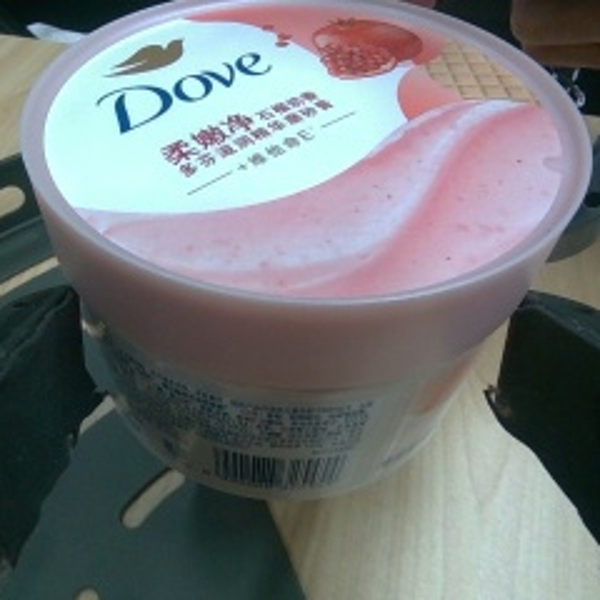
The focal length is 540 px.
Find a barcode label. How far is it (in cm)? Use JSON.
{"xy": [263, 471], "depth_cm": 9.1}
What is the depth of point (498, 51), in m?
0.091
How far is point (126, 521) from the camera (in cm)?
18.0
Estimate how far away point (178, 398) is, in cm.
8.2
